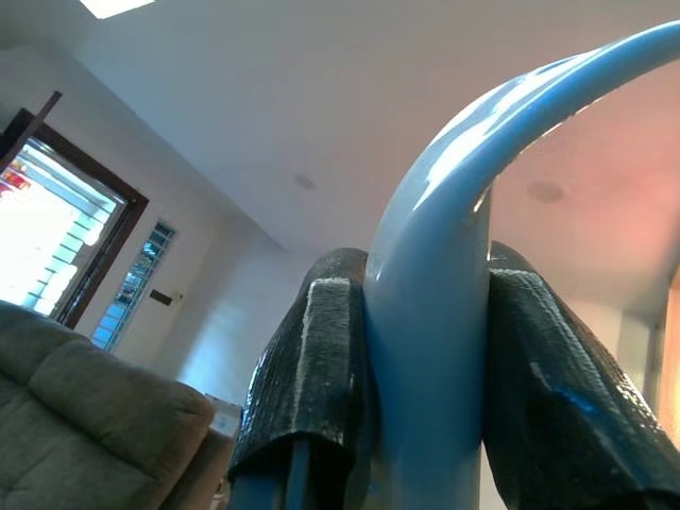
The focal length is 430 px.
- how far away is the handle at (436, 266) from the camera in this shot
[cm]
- 6.3 centimetres
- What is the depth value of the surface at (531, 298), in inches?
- 2.6 inches
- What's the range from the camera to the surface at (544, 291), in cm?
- 6.7 centimetres
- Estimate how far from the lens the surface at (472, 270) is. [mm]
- 64 millimetres
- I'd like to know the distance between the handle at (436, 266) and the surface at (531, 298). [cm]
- 1.6 centimetres
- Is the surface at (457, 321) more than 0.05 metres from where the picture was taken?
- yes
